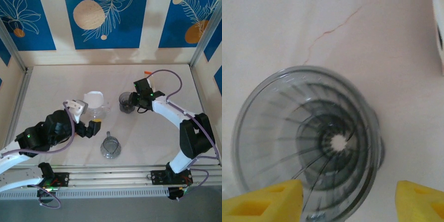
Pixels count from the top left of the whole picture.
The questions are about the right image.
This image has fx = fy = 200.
range to the dark dripper at <307, 144> from gripper tips = 9.6 cm
